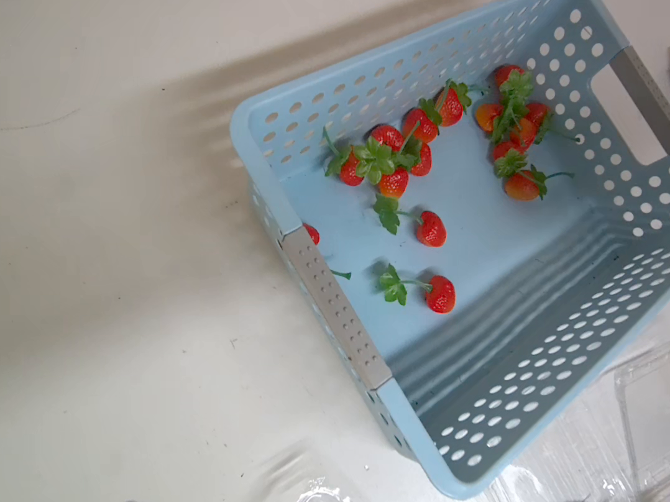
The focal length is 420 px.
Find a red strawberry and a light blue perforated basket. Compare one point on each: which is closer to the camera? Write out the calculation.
Red strawberry: at (431, 232), depth ≈ 30.0 cm
Light blue perforated basket: at (564, 268), depth ≈ 34.4 cm
Comparison: 30.0 < 34.4
Answer: red strawberry
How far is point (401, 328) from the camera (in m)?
0.29
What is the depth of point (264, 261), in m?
0.28
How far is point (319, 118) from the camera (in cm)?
25.2
